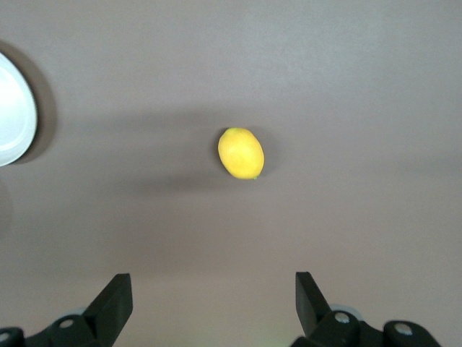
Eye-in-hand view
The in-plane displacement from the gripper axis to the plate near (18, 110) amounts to 31.9 centimetres to the left and 12.8 centimetres up.
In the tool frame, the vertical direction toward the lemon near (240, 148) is up.
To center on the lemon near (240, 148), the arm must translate right.
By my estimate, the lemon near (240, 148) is 40.9 centimetres from the camera.
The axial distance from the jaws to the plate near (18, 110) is 28.5 centimetres.
